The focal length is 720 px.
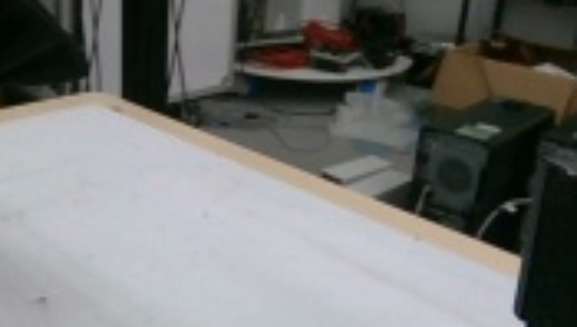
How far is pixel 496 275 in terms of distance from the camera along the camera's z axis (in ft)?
1.577

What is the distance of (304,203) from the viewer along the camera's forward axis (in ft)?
1.826

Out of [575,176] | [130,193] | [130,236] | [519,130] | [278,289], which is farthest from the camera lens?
[519,130]

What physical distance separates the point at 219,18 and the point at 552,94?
3.790 ft

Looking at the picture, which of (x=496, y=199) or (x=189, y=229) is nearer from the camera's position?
(x=189, y=229)

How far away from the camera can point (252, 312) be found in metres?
0.412

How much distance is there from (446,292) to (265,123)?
2319 mm

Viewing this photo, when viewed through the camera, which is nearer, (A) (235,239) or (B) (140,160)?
(A) (235,239)

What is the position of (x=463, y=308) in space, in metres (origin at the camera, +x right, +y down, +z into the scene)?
(0.098, 0.084, 0.440)

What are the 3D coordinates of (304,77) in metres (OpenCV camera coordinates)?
(0.054, -0.344, 2.941)

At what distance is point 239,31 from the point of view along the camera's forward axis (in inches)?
120.65

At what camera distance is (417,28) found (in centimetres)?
358.7

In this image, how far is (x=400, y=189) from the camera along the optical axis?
190.6 centimetres

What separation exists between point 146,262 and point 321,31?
2730mm

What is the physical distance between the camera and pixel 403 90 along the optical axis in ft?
10.828

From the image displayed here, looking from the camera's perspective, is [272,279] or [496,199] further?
[496,199]

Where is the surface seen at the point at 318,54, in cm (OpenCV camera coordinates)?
(11.0, -45.6, 308.1)

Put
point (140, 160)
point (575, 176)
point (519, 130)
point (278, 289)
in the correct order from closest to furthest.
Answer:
point (575, 176), point (278, 289), point (140, 160), point (519, 130)

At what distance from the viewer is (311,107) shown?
298.0cm

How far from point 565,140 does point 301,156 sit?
921mm

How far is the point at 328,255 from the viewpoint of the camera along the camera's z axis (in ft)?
1.583

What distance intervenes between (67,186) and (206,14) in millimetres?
2158

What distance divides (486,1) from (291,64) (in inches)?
37.45
